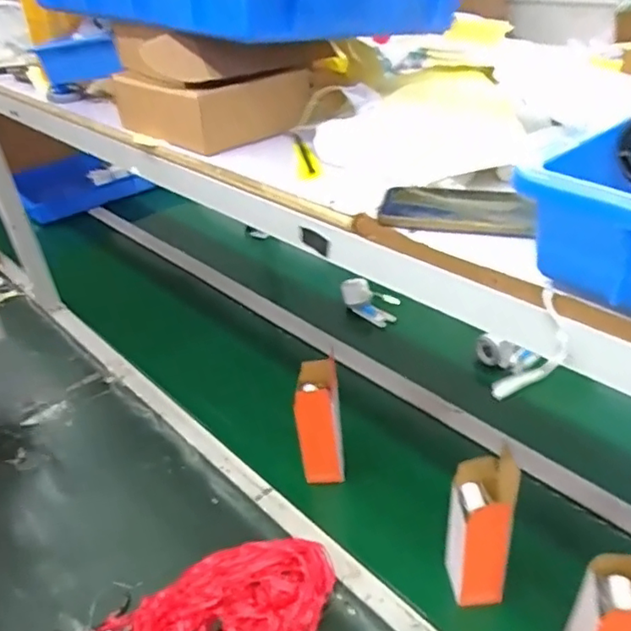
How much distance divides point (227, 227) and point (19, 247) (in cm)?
66.7

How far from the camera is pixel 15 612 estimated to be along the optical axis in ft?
2.77

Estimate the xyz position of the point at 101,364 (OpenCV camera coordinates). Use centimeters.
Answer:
(-46.7, 10.6, 130.6)

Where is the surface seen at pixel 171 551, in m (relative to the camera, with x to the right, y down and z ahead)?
(-0.214, 0.350, 0.888)

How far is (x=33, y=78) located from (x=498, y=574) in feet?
3.70

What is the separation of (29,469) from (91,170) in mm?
1351

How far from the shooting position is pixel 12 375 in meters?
1.24

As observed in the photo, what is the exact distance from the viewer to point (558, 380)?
1.11 meters

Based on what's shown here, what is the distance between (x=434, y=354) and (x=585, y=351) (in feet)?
2.80

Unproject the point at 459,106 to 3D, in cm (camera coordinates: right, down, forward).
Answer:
(15.9, -23.1, 66.1)

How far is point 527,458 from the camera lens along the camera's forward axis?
0.92m

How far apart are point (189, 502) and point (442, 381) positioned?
572mm

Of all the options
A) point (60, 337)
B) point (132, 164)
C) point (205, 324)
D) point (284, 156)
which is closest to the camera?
point (284, 156)

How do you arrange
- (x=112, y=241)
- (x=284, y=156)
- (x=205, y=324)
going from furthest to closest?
1. (x=112, y=241)
2. (x=205, y=324)
3. (x=284, y=156)

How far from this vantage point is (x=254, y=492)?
0.98 m

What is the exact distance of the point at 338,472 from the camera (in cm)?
97.9

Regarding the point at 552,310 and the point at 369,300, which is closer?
the point at 552,310

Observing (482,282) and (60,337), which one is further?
(60,337)

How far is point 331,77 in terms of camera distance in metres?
0.82

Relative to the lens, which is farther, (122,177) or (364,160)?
(122,177)

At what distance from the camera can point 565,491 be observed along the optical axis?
893mm

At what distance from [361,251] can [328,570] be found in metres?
0.52

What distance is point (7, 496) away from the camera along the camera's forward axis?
102.2 cm
